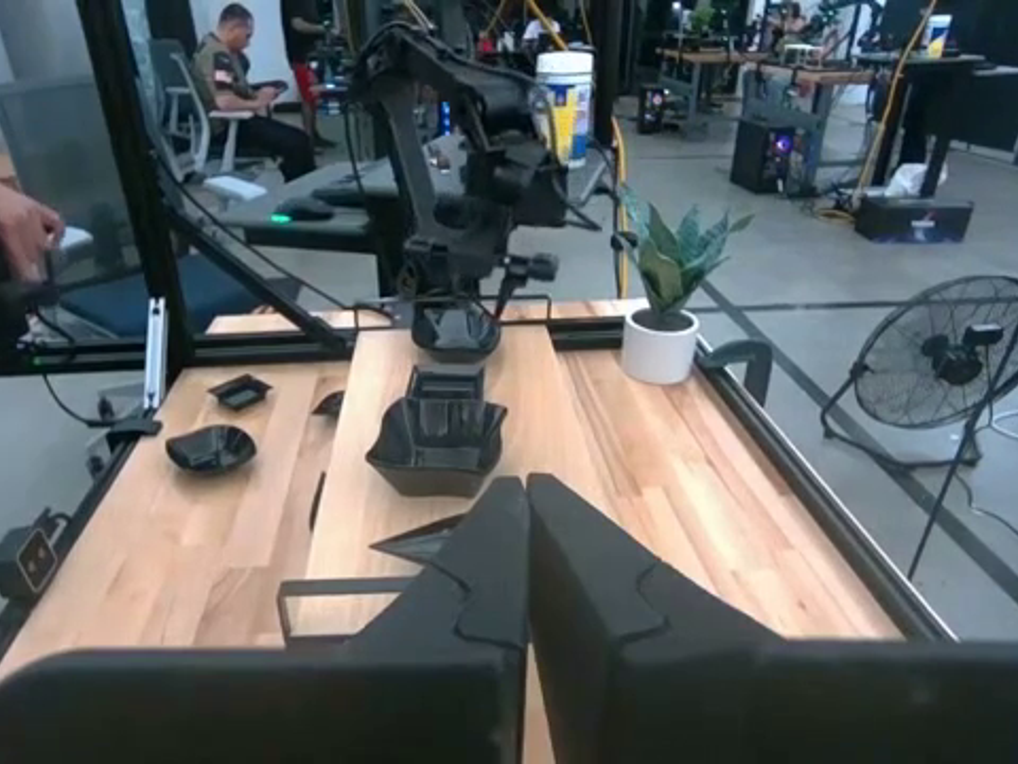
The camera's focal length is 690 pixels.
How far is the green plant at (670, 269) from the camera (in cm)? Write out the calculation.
True size ≈ 14.5 cm
Endpoints: (657, 327), (683, 218)
Apparent size = √((683 − 657)² + (327 − 218)²) = 112 px
Depth = focal length × true size / apparent size = 690 × 14.5 / 112 = 89.3 cm
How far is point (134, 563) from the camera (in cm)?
63.1
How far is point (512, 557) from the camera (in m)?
0.07
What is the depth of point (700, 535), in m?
0.65
